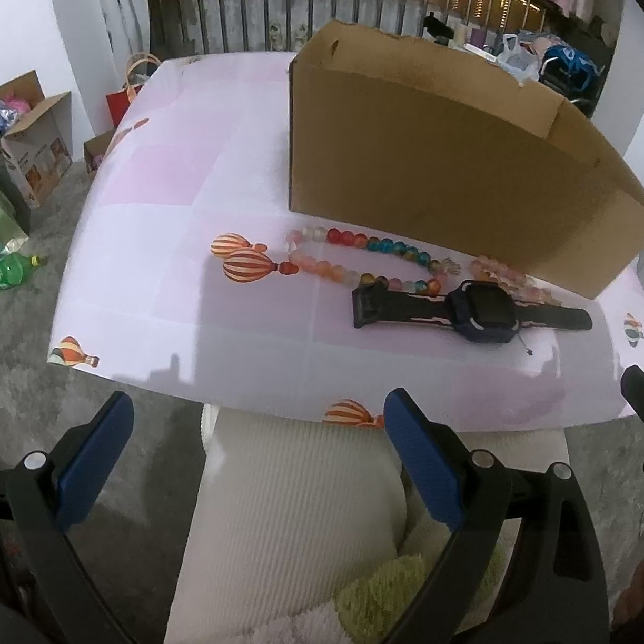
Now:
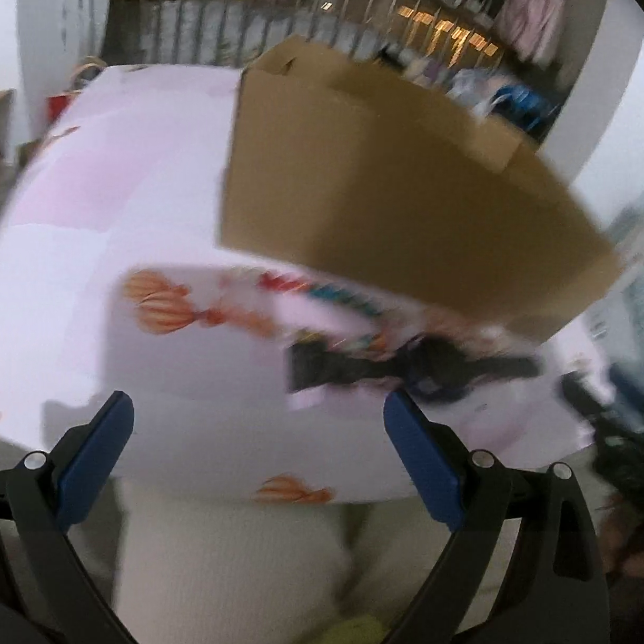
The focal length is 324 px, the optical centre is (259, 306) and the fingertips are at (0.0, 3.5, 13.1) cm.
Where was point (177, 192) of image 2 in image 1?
[248, 168]
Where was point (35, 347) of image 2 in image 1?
[132, 303]
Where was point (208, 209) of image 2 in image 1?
[278, 180]
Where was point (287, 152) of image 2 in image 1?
[339, 127]
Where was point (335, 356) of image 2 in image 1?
[393, 298]
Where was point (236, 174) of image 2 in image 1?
[297, 149]
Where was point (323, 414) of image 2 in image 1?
[383, 348]
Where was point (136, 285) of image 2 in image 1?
[219, 245]
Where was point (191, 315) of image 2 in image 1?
[269, 267]
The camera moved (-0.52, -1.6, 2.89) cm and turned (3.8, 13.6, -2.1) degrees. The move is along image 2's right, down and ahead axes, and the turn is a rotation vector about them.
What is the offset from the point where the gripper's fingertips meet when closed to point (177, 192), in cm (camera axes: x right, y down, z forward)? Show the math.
Same point in image 1: (248, 168)
Lens distortion: small
With the camera's turn undone = (248, 168) rotated by (-3.8, -13.6, 2.1) degrees = (175, 187)
Disparity in y = 187 - 192 = -5 px, too small to triangulate
Depth ≈ 22.2 cm
Right of the camera ≈ -6.0 cm
Down from the camera ≈ -8.3 cm
Offset = (right, down, depth) - fingertips = (-6.0, -8.3, 22.2) - (0.0, 3.5, 13.1) = (-6.0, -11.8, 9.1) cm
Between the fingers? no
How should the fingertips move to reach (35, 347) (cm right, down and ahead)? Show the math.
Same point in image 1: (132, 303)
Lens distortion: too large to triangulate
Depth ≈ 13.8 cm
Right of the camera ≈ -11.6 cm
Down from the camera ≈ 2.1 cm
Offset = (right, down, depth) - fingertips = (-11.6, 2.1, 13.8) - (0.0, 3.5, 13.1) = (-11.6, -1.4, 0.7) cm
Between the fingers? no
